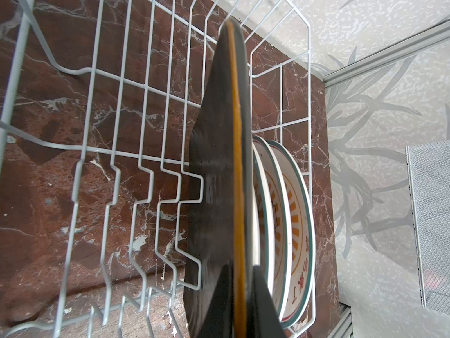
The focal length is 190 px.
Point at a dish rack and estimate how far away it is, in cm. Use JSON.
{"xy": [139, 303], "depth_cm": 22.6}
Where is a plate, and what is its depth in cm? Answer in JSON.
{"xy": [302, 226], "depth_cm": 17.5}
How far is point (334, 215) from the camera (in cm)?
67.6
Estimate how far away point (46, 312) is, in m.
0.18
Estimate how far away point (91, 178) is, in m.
0.21
